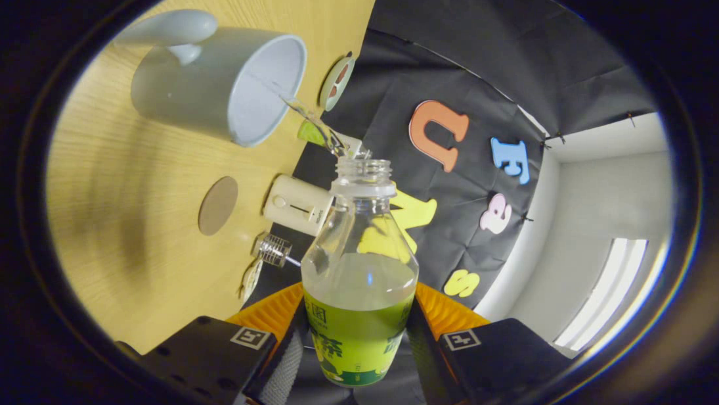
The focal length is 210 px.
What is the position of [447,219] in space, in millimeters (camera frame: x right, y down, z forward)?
(413, 96, 933)

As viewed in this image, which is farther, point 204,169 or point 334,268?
point 204,169

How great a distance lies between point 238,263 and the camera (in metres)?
0.470

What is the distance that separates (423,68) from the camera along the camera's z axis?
0.719 metres

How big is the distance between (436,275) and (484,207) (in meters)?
0.466

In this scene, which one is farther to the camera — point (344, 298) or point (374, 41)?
point (374, 41)

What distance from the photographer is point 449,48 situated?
0.622 m

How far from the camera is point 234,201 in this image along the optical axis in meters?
0.332

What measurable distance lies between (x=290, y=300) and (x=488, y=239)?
1179mm

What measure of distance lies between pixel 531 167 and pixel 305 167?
1307 mm

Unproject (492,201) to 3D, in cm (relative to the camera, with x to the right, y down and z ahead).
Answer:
(69.2, -0.1, 94.9)

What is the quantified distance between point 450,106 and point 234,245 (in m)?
1.013

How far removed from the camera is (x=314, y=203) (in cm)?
51.2

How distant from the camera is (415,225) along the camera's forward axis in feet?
2.962

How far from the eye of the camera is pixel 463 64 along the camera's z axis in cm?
70.9

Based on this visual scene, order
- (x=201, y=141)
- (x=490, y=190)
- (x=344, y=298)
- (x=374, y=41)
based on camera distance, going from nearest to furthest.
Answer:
1. (x=344, y=298)
2. (x=201, y=141)
3. (x=374, y=41)
4. (x=490, y=190)

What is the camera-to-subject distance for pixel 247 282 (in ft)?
1.812

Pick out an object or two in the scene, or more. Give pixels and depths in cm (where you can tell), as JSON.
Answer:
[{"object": "thin clear stream", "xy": [325, 131]}, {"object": "pale blue-grey cup", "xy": [218, 83]}, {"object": "clear plastic bottle", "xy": [359, 271]}, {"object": "round brown coaster", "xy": [218, 205], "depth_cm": 28.1}, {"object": "round coloured disc", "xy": [337, 81]}, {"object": "wooden table", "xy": [132, 232]}]
